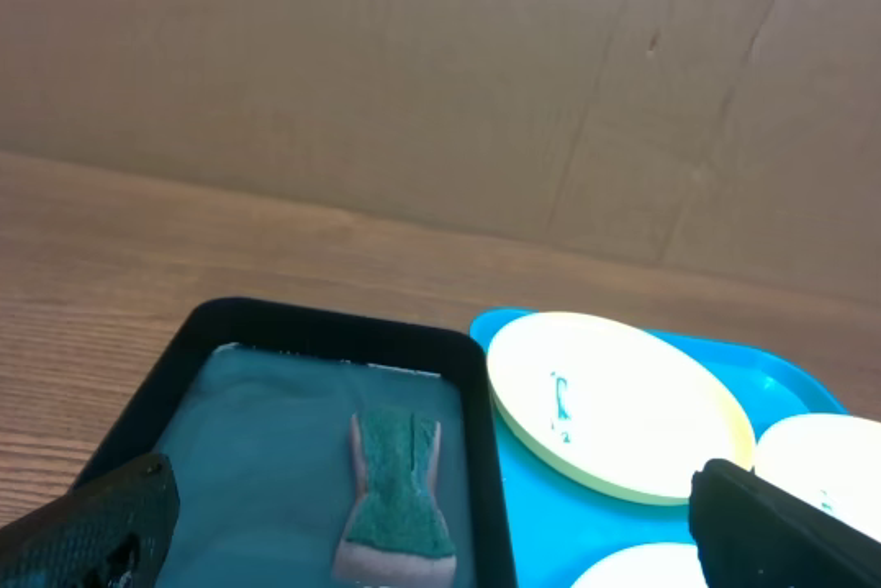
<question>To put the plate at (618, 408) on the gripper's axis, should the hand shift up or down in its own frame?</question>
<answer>For pointing at the plate at (618, 408), the required vertical shift in gripper coordinates is down.</answer>
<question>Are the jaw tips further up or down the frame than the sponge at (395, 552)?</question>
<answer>The jaw tips are further up in the frame.</answer>
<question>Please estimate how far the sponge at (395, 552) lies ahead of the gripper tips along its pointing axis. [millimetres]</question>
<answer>The fingertips would come level with the sponge at (395, 552) after a forward move of 93 millimetres.</answer>
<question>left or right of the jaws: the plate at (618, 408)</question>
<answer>The lateral correction needed for the plate at (618, 408) is to the right.</answer>
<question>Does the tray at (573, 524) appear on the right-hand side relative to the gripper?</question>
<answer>yes</answer>
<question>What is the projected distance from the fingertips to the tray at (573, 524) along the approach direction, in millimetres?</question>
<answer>The gripper's remaining advance to be level with the tray at (573, 524) is 136 millimetres.</answer>
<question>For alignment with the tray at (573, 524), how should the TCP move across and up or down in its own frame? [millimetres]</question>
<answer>To line the gripper up with the tray at (573, 524) in its own frame, it should move 76 millimetres to the right and 170 millimetres down.</answer>
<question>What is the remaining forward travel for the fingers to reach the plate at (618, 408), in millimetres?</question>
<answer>The plate at (618, 408) lies ahead of the gripper tips, along the gripper axis, by 240 millimetres.</answer>
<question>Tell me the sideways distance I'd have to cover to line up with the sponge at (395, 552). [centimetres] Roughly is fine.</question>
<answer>To line the gripper up with the sponge at (395, 552), it needs to move 2 centimetres to the left.</answer>
